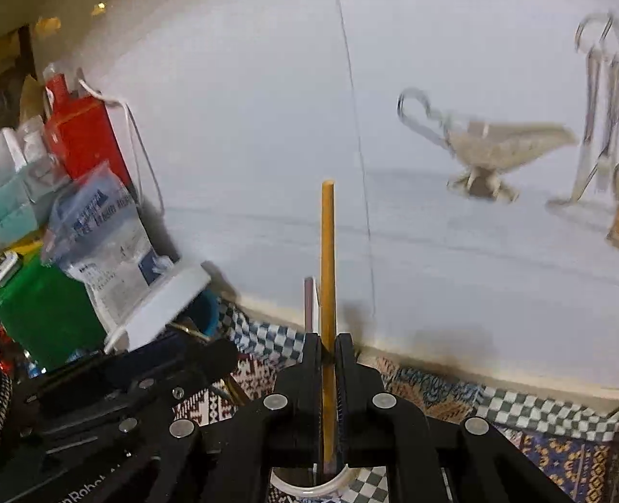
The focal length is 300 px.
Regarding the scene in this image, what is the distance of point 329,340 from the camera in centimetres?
11.9

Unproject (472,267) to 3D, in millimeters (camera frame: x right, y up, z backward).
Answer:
(148, -13, -241)

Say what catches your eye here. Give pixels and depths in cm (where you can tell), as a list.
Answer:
- red bag (83, 137): 36.2 cm
- green container (49, 313)
- chopstick (327, 260): 13.4 cm

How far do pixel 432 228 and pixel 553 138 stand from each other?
0.429 ft

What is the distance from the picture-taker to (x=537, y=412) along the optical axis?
0.246m

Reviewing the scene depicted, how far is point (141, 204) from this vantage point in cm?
48.7

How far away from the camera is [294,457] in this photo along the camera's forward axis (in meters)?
0.062

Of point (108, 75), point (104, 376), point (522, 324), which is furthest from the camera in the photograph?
point (108, 75)

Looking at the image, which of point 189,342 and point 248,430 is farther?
point 189,342

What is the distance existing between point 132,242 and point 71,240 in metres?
0.107

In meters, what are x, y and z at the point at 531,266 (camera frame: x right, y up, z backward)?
(0.191, -0.010, -0.205)

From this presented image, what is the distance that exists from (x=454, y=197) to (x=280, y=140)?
163mm

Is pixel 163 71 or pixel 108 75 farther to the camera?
pixel 108 75

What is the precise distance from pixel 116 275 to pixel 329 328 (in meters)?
0.351

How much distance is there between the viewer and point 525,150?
161 millimetres

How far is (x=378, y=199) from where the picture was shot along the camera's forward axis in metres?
0.253

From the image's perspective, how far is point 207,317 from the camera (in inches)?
17.55

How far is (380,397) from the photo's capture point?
77 millimetres
